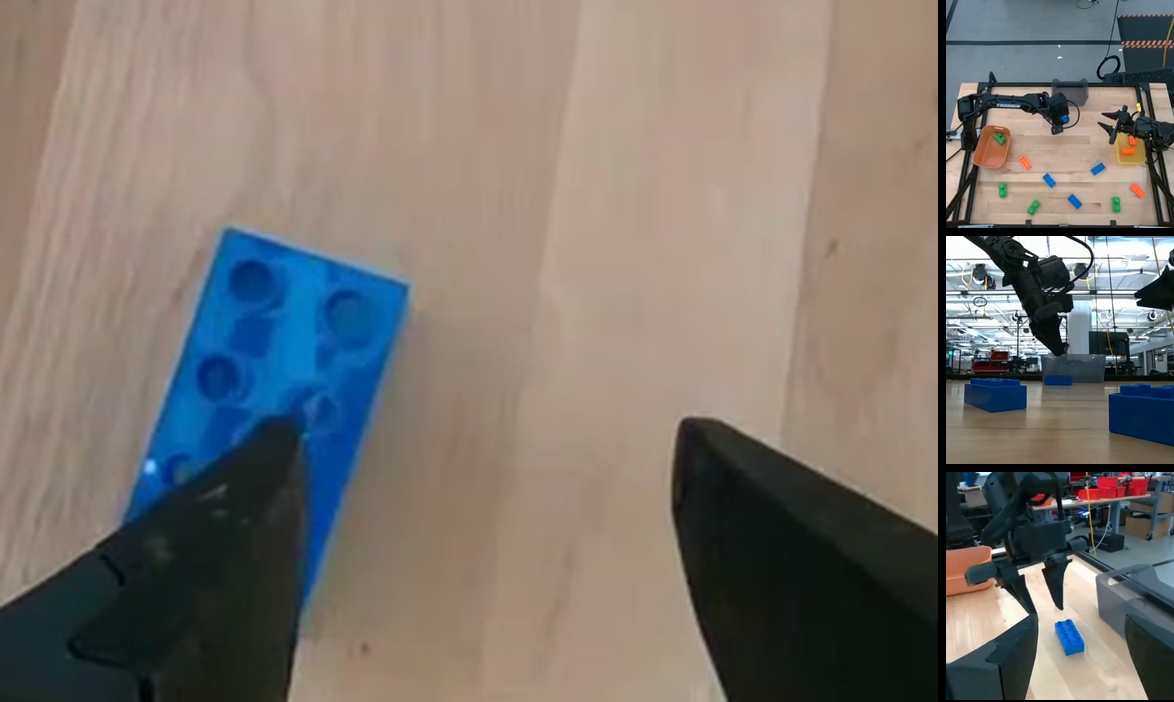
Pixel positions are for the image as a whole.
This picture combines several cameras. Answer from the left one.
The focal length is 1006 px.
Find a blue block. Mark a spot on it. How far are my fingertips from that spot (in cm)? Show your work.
Where the fingertips would meet: pixel (491, 485), depth: about 11.0 cm
Blue block: pixel (273, 387), depth: about 15.7 cm
Ahead = object depth - fingertip depth = 15.7 - 11.0 = 4.7 cm
Right of the fingertips: about -3.0 cm
Down from the fingertips: about -0.7 cm
Total distance = sqrt(ahead^2 + right^2 + down^2) = sqrt(4.7^2 + (-3.0)^2 + (-0.7)^2) = 5.6 cm
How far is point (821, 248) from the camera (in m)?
0.179
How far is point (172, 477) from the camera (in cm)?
15.5
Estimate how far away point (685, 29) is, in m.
0.185
